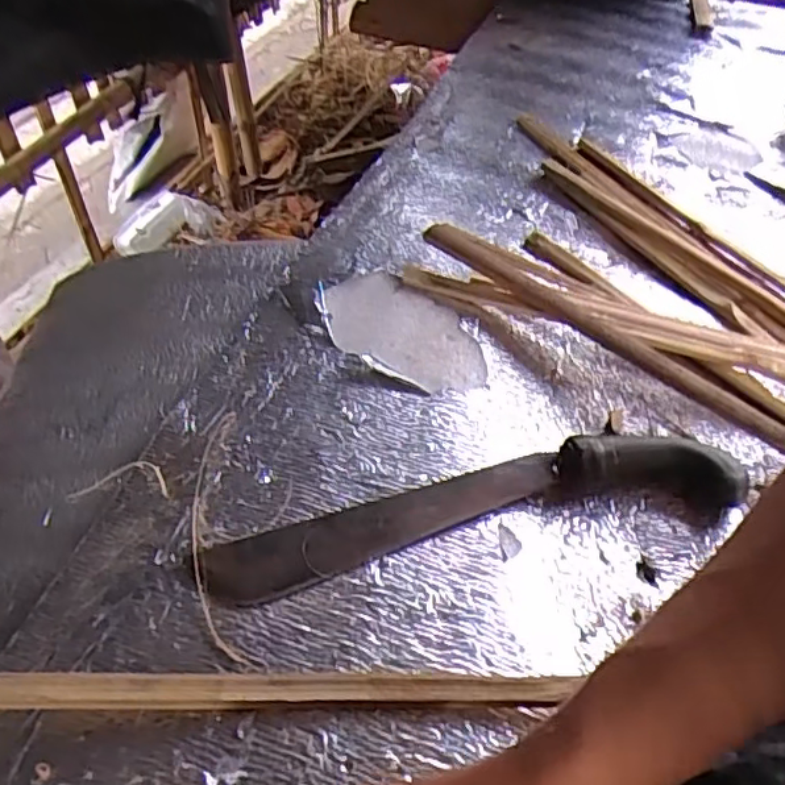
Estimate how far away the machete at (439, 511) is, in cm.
51.0
